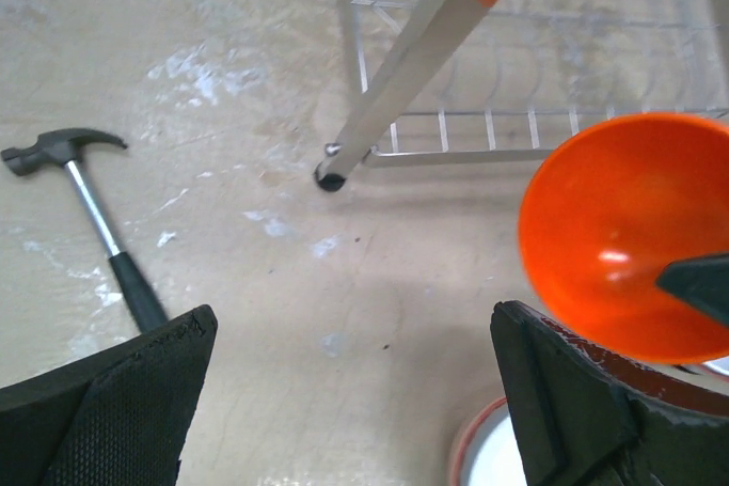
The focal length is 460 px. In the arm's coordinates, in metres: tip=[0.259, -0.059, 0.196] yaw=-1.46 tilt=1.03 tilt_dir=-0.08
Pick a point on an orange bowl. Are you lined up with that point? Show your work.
Orange bowl: at (663, 189)
Where the gripper would land if lowered vertically: (296, 313)
Gap right in the picture ≈ 0.142 m
Gap up in the picture ≈ 0.054 m
Picture right, in the arm's axes = (cos(yaw), sin(yaw)) = (cos(-1.46), sin(-1.46)) = (0.111, -0.994)
Picture up, in the arm's axes = (-sin(yaw), cos(yaw)) = (0.994, 0.111)
Move = gap right × picture right + gap up × picture up = 0.142 × (0.111, -0.994) + 0.054 × (0.994, 0.111) = (0.069, -0.135) m
Goal = tip + move = (0.259, -0.059) + (0.069, -0.135) = (0.328, -0.194) m
Distance to move = √(0.069² + (-0.135)²) = 0.152 m
Lined up (within 0.02 m)? 0.152 ≥ 0.02, so no
